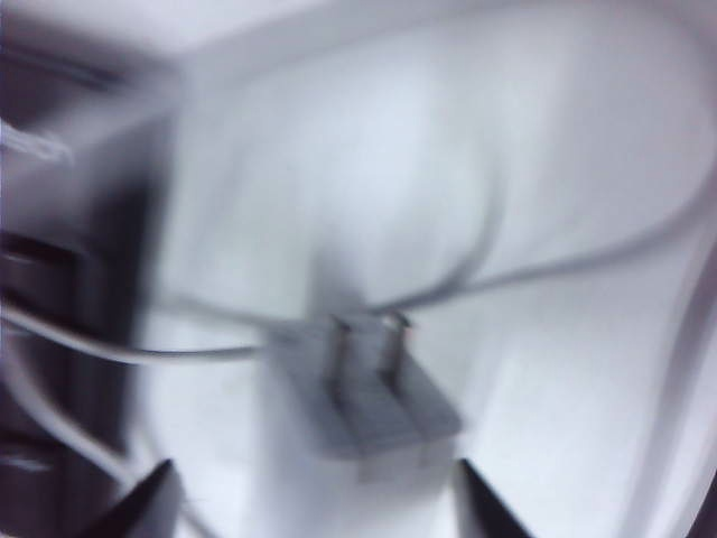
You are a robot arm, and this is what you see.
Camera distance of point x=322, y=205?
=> about 12.9 centimetres
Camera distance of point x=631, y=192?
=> about 11.9 centimetres
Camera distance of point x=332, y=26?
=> about 11.3 centimetres
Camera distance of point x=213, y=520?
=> about 17.6 centimetres
